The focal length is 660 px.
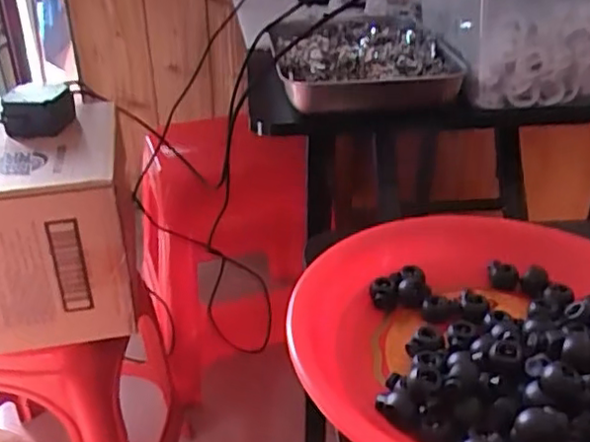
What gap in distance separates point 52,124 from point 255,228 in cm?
68.8

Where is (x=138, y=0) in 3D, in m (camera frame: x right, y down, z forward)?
(-0.341, -0.482, 1.414)

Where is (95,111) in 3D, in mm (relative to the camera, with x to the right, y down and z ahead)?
(-281, -154, 910)

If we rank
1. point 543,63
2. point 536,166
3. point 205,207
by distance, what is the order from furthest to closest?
point 536,166, point 205,207, point 543,63

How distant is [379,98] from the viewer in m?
0.68

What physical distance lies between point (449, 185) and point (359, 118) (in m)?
0.19

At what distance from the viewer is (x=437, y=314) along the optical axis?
409mm

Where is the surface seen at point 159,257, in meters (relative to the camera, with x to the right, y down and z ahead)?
(-0.236, 0.065, 1.135)

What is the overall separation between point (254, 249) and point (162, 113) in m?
0.39

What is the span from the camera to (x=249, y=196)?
4.430ft

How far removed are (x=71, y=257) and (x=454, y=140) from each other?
1.509 feet

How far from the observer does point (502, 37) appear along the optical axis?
0.68 m

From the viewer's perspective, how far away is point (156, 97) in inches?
60.56

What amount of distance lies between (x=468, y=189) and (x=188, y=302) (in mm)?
580

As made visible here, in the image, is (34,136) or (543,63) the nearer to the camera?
(543,63)

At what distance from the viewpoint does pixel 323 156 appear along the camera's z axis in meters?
0.72

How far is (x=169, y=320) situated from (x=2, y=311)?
0.42 meters

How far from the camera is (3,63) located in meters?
1.46

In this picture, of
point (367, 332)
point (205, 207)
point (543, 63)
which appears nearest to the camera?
point (367, 332)

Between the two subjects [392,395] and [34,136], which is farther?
[34,136]

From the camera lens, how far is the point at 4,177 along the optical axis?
73.0cm

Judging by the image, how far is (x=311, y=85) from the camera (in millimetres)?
670

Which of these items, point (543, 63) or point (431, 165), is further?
point (431, 165)
